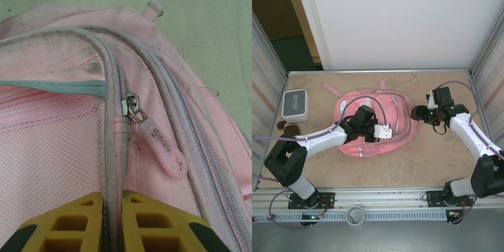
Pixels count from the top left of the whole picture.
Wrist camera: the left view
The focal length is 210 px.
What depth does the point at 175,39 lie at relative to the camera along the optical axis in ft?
0.681

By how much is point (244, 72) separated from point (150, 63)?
106 millimetres

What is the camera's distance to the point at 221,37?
0.190 m

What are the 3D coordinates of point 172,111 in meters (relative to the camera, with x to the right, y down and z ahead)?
(0.023, -0.007, 0.104)

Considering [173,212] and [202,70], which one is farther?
[202,70]

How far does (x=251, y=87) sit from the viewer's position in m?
0.174

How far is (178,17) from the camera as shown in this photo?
210 mm

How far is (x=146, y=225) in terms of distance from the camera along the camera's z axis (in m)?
0.074

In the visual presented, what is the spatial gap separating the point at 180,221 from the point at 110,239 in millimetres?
27

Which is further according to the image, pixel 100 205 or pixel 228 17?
pixel 228 17

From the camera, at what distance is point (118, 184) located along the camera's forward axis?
0.269ft

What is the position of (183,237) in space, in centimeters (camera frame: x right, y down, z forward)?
(1.6, 3.1, 5.8)

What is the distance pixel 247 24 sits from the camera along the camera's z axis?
18.4cm

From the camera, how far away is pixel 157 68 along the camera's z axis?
113 millimetres

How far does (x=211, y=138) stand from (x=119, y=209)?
57 mm

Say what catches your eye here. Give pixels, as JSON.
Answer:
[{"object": "grey piping", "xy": [111, 158]}]

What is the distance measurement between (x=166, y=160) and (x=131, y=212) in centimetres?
3.1

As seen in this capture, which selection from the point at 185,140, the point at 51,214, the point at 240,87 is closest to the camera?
the point at 51,214
